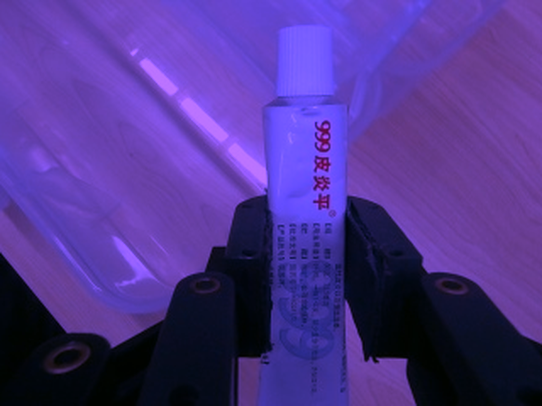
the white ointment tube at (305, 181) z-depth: 9.3 centimeters
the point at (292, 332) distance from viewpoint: 9.7 centimeters
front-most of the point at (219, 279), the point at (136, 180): the point at (219, 279)
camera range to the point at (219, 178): 28.9 centimeters
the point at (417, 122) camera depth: 30.1 centimeters
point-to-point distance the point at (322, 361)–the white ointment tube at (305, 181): 4.8 centimeters
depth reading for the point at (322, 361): 9.7 centimeters
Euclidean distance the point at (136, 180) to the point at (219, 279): 23.7 centimeters
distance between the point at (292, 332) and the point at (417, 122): 25.4 centimeters
